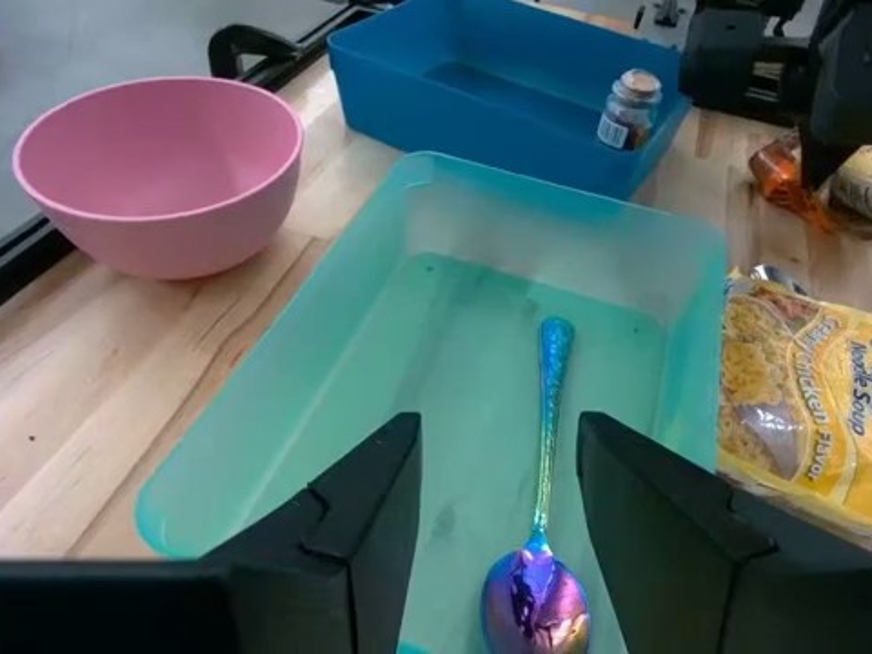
Query: How much reach is still needed along the approach axis to get level with the iridescent spoon at (540, 544)? Round it.
Result: 4 inches
Query: What's the planar correction from the current tool axis to the iridescent spoon at (540, 544)? Round it.
Result: 1 inch right, then 5 inches down
